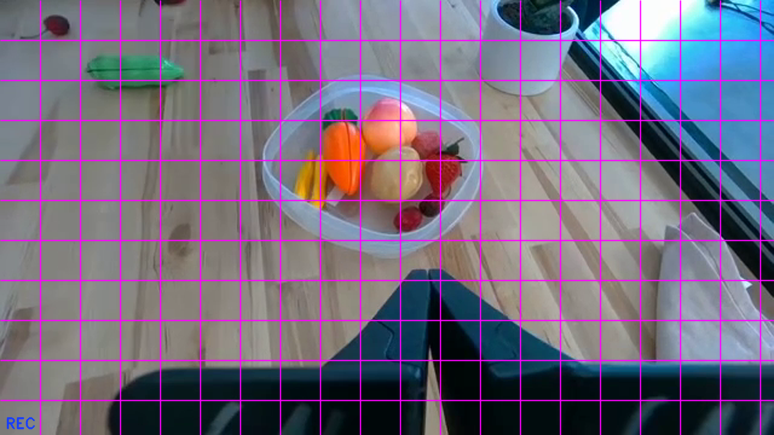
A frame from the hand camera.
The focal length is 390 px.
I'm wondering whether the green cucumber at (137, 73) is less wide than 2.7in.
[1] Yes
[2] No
1
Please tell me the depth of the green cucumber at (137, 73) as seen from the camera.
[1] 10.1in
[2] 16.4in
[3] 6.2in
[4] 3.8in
2
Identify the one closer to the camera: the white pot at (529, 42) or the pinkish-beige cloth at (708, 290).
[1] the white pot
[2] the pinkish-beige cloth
2
